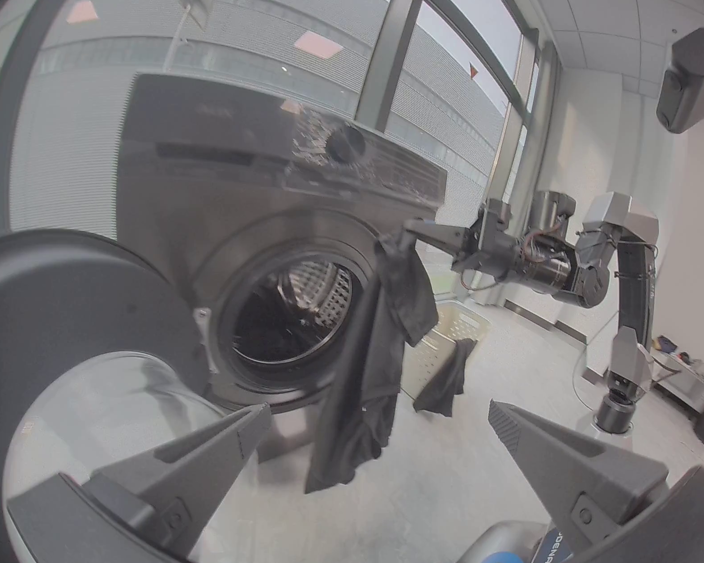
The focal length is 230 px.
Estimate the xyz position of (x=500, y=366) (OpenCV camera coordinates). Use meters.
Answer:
(0.913, 0.528, 1.213)

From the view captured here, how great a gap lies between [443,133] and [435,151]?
0.480 feet

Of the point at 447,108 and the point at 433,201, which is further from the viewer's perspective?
the point at 447,108

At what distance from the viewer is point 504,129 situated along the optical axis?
159.8cm

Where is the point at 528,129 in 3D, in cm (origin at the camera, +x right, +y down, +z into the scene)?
(170.3, -153.9, 166.3)

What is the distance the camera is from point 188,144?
0.689 feet

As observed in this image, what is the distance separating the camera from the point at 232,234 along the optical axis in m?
0.295

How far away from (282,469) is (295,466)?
0.127 ft

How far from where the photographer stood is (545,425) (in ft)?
0.182

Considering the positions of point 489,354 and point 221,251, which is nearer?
point 221,251

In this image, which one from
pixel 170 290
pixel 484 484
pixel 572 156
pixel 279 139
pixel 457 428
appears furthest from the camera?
pixel 572 156

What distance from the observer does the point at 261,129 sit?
9.89 inches

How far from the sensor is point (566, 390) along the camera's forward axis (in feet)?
3.383

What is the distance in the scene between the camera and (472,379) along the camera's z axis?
1063 mm

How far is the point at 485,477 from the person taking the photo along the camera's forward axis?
22.02 inches

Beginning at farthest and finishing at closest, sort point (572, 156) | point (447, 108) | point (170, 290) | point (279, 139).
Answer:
1. point (572, 156)
2. point (447, 108)
3. point (279, 139)
4. point (170, 290)

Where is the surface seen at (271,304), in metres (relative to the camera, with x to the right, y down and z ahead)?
(-0.251, 0.070, 0.708)

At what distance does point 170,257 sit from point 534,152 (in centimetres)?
273.3

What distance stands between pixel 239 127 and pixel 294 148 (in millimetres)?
74

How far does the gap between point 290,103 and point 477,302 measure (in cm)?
240.5

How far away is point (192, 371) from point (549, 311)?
9.176ft

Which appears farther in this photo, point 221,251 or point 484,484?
point 484,484

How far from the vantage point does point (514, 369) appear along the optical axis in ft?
3.939
